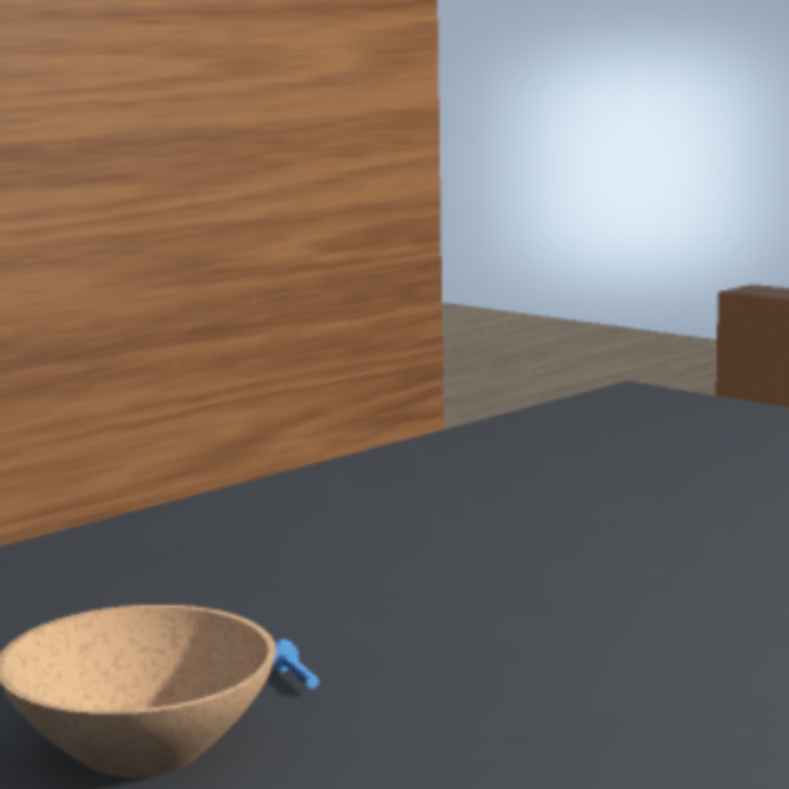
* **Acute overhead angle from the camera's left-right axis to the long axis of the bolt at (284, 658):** 63°
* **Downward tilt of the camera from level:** 13°
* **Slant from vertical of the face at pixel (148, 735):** 33°
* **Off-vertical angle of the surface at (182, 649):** 36°
